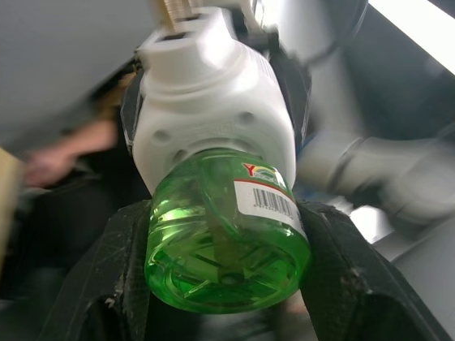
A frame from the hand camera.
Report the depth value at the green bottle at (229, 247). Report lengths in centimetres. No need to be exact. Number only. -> 7
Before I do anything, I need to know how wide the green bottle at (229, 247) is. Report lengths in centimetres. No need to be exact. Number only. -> 4
